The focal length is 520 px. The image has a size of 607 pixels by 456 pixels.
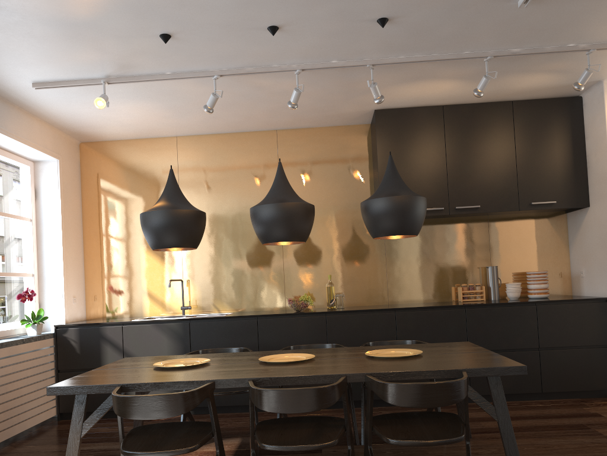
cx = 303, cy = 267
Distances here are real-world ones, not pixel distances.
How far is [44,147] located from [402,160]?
338 centimetres

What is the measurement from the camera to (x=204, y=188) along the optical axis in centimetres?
557

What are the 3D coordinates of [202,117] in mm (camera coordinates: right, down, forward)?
(-967, -1435, 5015)

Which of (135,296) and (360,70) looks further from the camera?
(135,296)

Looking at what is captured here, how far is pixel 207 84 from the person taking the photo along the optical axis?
421 centimetres

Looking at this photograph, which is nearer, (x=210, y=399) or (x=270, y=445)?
(x=270, y=445)

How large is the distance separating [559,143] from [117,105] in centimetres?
407

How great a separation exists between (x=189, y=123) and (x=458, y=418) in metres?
3.82

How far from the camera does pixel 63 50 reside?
3.51 m

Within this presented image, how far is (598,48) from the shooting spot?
3.87 meters

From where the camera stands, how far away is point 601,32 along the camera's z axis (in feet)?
12.0

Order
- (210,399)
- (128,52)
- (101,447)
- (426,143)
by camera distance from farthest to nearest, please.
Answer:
(426,143) → (101,447) → (128,52) → (210,399)

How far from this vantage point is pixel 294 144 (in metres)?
5.54

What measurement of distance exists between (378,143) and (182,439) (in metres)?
3.41

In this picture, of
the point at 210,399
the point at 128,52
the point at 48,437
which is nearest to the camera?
the point at 210,399

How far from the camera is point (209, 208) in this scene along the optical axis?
18.2 ft

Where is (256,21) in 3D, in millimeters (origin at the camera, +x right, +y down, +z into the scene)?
(-293, -1523, 3254)

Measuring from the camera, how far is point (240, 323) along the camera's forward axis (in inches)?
189

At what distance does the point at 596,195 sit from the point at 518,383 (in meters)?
1.86

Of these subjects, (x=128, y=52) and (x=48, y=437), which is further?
(x=48, y=437)

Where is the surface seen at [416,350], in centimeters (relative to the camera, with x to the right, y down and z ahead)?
(72, 52, 333)

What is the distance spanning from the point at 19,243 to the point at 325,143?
163ft

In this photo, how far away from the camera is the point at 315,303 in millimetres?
5482
